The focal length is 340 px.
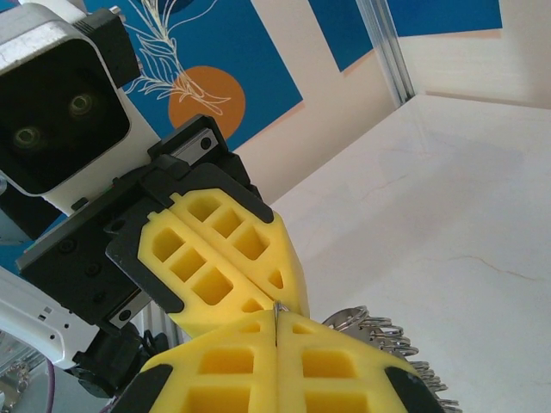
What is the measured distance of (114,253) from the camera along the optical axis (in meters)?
0.117

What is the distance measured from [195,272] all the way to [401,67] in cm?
83.0

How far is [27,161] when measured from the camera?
0.333 ft

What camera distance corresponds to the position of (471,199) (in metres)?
0.485

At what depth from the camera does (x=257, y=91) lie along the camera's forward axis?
722 millimetres

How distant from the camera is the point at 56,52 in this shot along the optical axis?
0.090 metres

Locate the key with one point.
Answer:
(275, 310)

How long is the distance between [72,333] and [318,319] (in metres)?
0.315

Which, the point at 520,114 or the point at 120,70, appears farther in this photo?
the point at 520,114

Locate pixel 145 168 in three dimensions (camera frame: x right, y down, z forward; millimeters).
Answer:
(-53, -16, 140)

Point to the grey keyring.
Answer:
[382,330]

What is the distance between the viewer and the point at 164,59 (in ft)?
2.093

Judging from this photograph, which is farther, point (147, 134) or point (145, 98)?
point (145, 98)

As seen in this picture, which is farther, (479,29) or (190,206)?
(479,29)

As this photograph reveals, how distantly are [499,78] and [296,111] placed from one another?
1.283 ft

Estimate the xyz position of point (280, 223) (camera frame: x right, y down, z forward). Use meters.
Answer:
(0.002, 0.006, 0.122)

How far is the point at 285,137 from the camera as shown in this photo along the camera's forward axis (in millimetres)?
781

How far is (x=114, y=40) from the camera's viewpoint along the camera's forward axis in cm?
10.7

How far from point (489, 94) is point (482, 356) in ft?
1.689
